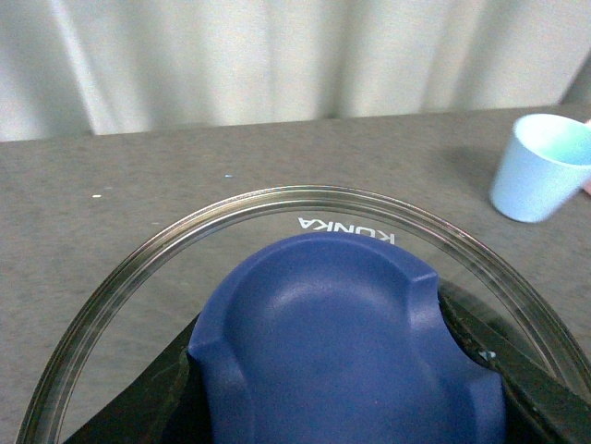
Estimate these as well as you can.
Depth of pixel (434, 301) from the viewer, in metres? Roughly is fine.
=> Roughly 0.08 metres from the viewpoint.
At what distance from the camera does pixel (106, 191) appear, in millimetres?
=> It's about 384 millimetres away.
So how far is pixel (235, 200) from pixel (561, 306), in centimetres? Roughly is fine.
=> Close to 30 centimetres.
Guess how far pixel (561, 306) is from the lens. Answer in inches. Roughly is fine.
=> It's 12 inches away.
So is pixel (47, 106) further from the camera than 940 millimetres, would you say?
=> no
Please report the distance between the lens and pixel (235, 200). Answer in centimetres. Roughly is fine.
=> About 15 centimetres from the camera.
